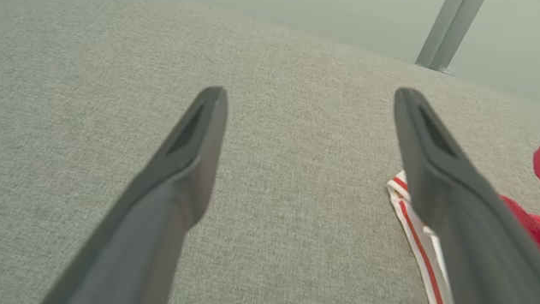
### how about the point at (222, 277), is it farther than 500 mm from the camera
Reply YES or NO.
NO.

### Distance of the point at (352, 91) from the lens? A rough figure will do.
385 mm.

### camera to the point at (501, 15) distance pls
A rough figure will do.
629 mm.

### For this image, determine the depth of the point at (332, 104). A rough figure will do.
358 mm.

